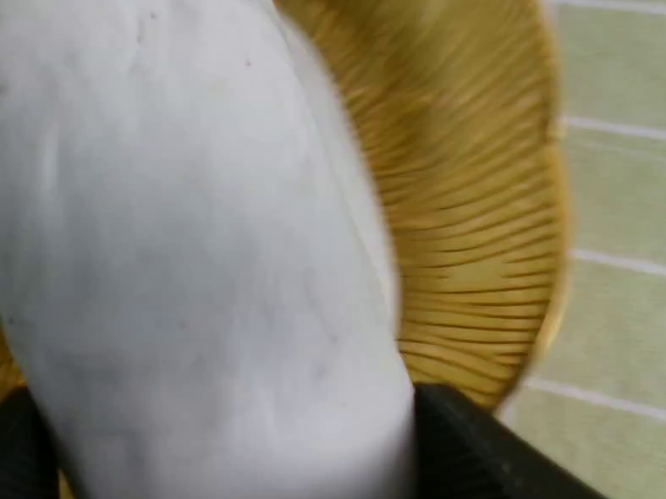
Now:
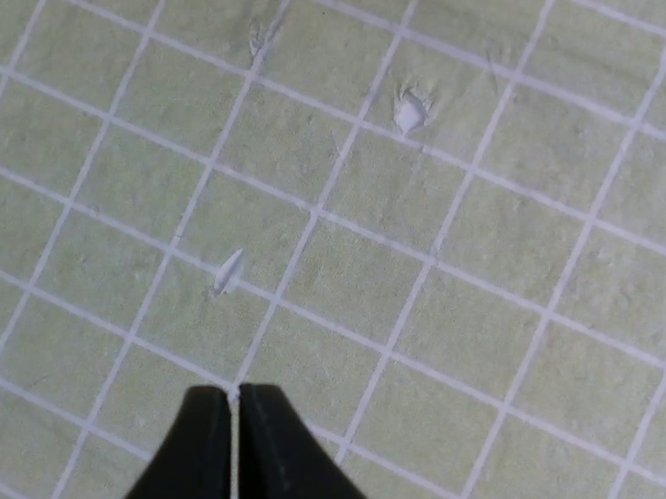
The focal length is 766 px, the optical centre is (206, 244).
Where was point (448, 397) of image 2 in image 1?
out of view
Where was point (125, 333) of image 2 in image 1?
out of view
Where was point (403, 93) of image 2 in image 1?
out of view
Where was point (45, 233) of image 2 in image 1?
out of view
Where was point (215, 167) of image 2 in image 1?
out of view
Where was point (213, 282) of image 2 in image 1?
out of view
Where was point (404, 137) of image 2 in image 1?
out of view
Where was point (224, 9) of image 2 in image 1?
out of view
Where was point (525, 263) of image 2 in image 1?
out of view
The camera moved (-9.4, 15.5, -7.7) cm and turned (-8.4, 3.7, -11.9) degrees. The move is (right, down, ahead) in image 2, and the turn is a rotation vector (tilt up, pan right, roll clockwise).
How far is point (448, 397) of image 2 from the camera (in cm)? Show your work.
Match in image 1: out of view, so can't triangulate
Estimated depth ≈ 30.4 cm
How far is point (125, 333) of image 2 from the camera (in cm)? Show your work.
Match in image 1: out of view, so can't triangulate
Estimated depth ≈ 32.4 cm
